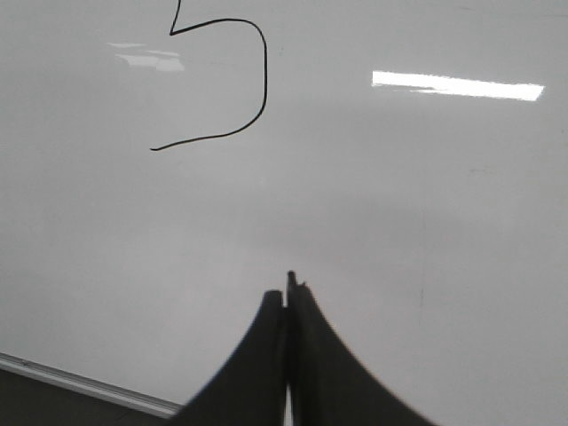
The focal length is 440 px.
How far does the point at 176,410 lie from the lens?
0.395m

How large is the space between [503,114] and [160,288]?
29.2 cm

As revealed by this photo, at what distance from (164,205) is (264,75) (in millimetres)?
132

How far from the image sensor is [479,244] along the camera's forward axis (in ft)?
0.976

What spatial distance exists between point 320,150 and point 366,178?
39mm

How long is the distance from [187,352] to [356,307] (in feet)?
0.507

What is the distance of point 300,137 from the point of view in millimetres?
319

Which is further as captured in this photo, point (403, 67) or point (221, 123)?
point (221, 123)

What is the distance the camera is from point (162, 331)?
38.2 centimetres

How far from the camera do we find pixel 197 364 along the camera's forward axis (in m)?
0.378

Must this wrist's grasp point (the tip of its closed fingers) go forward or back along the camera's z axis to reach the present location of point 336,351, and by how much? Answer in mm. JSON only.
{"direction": "back", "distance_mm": 35}

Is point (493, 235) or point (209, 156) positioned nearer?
point (493, 235)

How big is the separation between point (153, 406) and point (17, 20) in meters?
0.357

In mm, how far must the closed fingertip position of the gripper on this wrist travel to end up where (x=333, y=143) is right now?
213

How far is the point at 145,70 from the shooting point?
0.341m

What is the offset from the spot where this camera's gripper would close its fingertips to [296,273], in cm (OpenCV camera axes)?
(0.9, 2.3, 22.0)

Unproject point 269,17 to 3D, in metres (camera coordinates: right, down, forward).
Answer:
(-0.008, -0.130, 0.308)

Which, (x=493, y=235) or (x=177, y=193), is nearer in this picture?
(x=493, y=235)

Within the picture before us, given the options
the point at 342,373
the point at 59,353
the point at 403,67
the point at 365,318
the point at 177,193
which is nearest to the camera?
the point at 342,373

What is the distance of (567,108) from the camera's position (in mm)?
271

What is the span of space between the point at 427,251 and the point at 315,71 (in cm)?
14.9

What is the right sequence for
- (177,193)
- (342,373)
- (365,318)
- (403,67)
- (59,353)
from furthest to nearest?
(59,353) → (177,193) → (365,318) → (403,67) → (342,373)

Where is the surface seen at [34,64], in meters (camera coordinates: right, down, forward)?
(-0.205, -0.115, 0.366)

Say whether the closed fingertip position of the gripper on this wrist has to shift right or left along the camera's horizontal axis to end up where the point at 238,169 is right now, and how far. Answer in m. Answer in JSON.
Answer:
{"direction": "left", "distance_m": 0.036}

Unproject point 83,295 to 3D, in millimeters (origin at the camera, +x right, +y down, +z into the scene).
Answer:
(-179, 84, 399)

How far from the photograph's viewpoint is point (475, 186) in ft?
0.961

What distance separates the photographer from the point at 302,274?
335 millimetres
